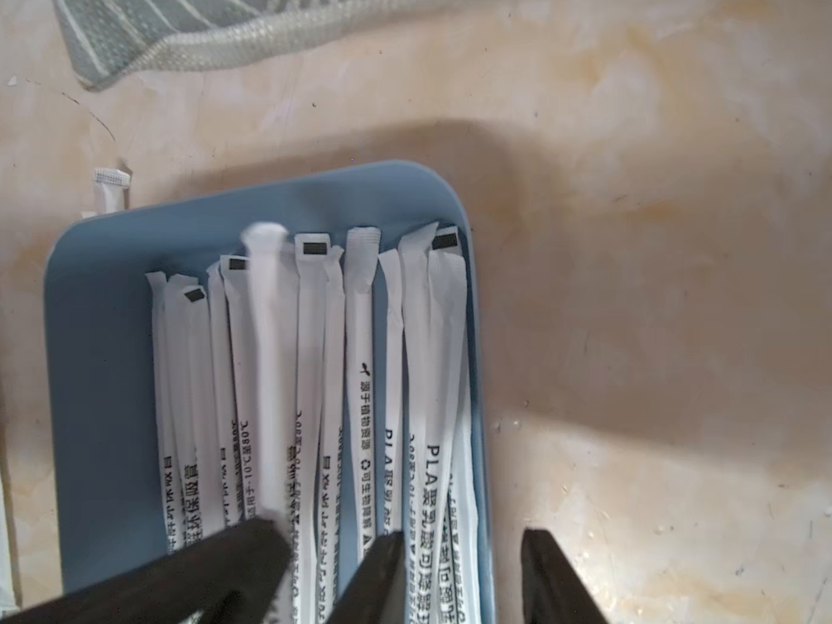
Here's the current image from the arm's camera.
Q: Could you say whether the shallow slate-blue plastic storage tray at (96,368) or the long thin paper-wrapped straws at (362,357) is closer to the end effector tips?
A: the long thin paper-wrapped straws
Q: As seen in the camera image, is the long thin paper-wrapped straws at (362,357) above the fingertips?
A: yes
